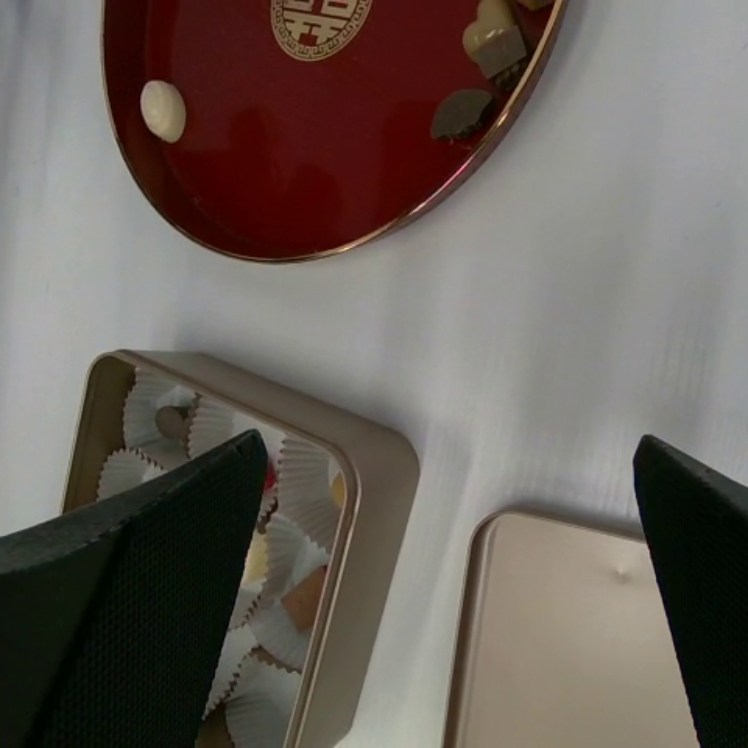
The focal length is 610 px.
Which direction, right or left, would a camera pan that heads away from the lid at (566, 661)? left
Suppose the planner mirrors the frame horizontally. Which side, left or right, holds the lid? left
